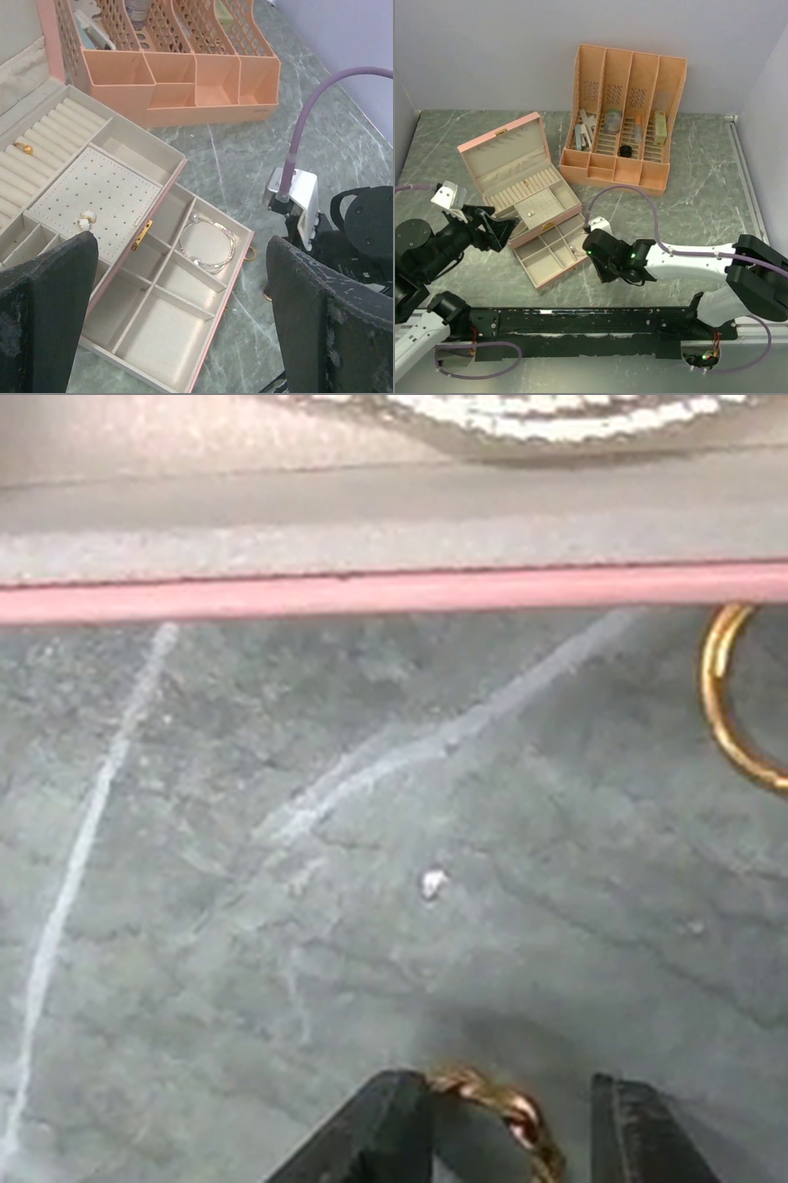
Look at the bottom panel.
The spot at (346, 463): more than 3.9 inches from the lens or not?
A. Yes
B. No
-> A.
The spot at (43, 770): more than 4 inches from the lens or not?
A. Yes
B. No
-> A.
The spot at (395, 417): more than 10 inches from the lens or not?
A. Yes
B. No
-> B.
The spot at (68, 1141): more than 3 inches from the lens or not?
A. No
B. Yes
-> B.
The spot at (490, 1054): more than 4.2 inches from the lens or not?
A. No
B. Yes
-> B.
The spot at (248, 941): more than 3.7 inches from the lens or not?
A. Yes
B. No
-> A.
